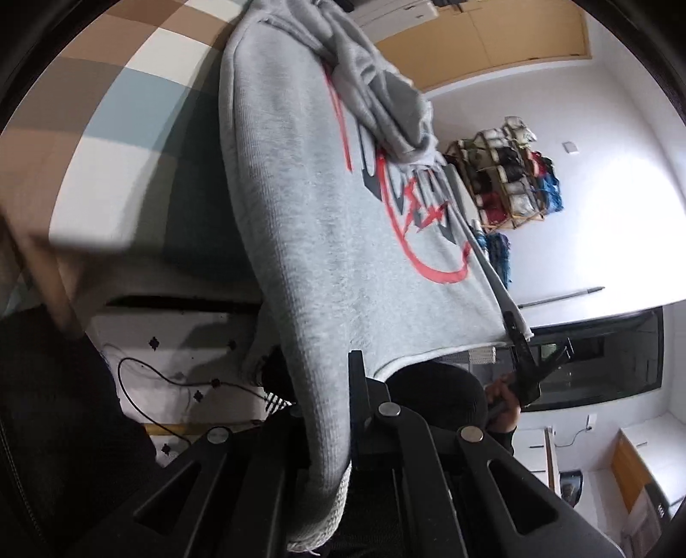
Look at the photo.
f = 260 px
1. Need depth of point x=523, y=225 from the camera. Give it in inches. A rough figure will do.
Around 56 inches.
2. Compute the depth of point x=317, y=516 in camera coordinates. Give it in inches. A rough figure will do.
Maybe 3 inches.
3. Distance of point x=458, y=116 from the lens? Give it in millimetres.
Roughly 1773 millimetres from the viewpoint.
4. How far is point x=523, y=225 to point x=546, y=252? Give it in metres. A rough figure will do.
Somewhere around 0.23 metres.
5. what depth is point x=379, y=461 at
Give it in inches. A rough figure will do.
Somewhere near 3 inches.
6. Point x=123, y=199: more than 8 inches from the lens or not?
Nope.
